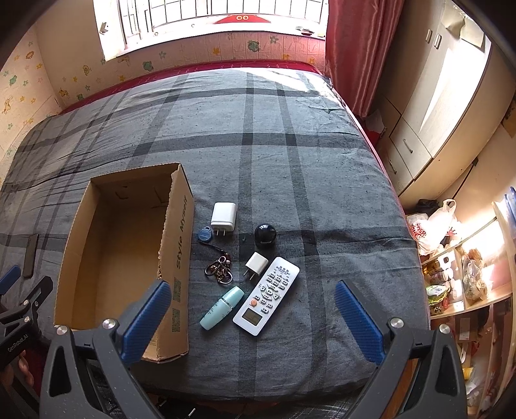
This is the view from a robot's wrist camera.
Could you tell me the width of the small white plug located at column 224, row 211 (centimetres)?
~4.4 centimetres
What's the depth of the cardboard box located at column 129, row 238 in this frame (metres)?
~0.356 metres
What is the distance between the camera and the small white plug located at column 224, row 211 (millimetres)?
~366 millimetres
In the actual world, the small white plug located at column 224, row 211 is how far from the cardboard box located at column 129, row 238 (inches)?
~8.4 inches
